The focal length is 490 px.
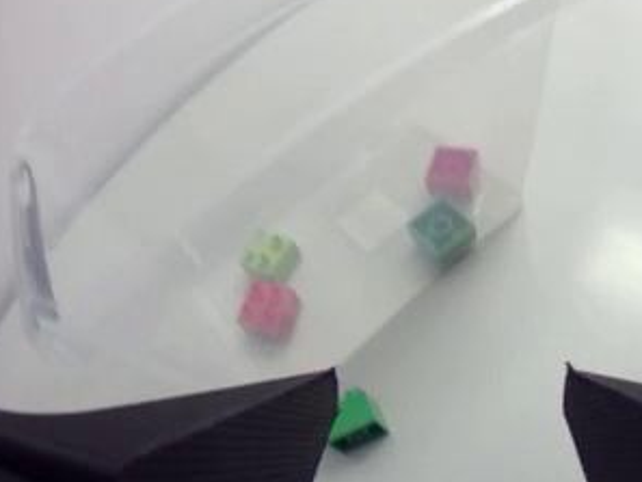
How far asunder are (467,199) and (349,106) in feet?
0.42

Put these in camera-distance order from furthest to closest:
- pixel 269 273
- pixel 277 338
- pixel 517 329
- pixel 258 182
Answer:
1. pixel 517 329
2. pixel 277 338
3. pixel 269 273
4. pixel 258 182

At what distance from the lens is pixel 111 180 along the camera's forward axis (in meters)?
0.29

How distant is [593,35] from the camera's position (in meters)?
0.40

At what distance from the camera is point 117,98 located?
269 mm

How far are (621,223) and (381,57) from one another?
21.4 centimetres

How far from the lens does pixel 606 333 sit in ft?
0.81

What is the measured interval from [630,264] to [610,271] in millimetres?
14

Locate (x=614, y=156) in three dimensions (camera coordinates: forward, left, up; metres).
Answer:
(0.313, -0.215, 0.066)

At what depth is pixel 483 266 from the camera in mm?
301

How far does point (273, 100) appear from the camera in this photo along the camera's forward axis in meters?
0.33

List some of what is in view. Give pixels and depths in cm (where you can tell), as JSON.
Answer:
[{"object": "pink brick", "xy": [452, 169], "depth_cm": 23.4}, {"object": "container", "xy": [491, 50]}]

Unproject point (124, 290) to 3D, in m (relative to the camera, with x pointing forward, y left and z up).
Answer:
(0.151, 0.065, -0.015)

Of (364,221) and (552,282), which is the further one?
(552,282)

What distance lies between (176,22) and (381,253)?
0.18 metres

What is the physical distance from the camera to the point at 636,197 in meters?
0.29

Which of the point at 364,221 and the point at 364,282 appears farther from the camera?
the point at 364,282

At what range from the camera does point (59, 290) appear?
0.626 ft
